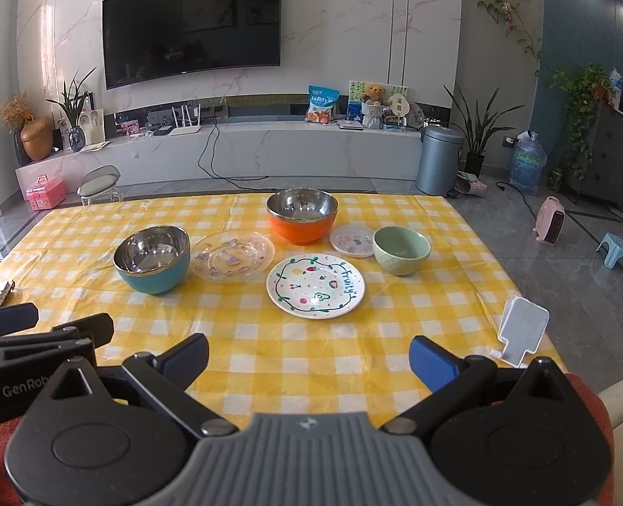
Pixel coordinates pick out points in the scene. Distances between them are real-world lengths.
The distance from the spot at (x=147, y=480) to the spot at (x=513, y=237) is 1.8 m.
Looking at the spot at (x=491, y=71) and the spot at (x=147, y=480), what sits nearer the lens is the spot at (x=147, y=480).
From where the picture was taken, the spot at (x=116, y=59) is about 1.5 m away.
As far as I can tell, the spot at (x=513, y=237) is 1.4 m from the camera.
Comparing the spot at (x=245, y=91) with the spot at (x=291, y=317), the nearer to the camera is the spot at (x=291, y=317).
